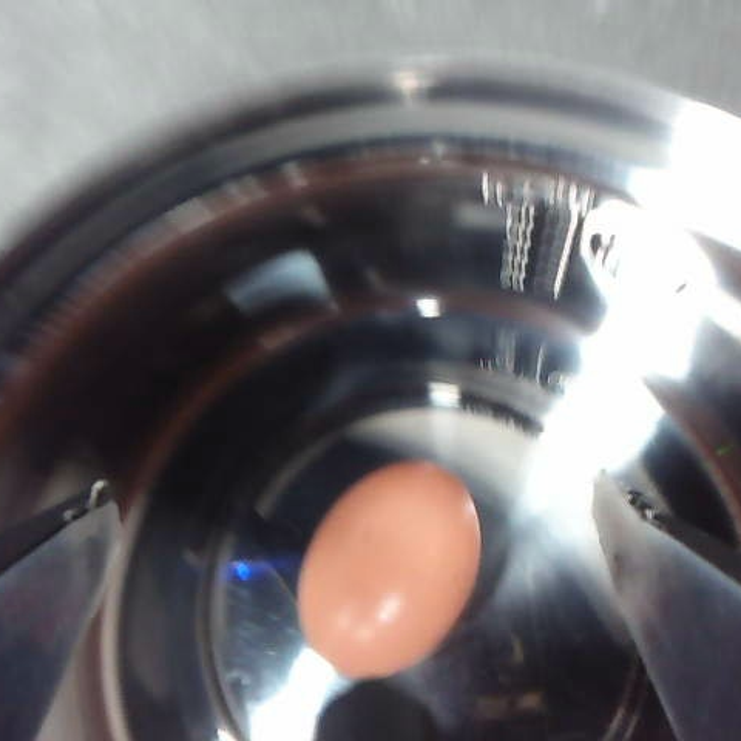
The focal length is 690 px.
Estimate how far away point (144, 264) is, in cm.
17.7
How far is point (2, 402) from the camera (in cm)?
16.3
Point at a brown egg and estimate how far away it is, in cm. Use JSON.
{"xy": [389, 567], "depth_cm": 16.8}
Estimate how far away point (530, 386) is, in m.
0.23
